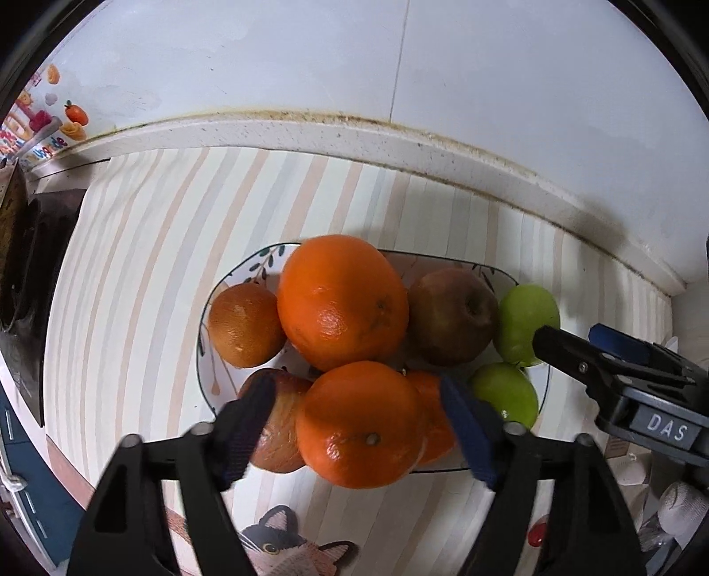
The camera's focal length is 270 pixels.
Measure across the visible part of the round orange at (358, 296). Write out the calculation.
True size ≈ 7.0 cm
Endpoints: (279, 312), (404, 287)
Apparent size = √((404 - 279)² + (312 - 287)²) = 127 px
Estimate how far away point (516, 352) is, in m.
0.150
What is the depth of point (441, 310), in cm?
14.8
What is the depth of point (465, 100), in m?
0.149
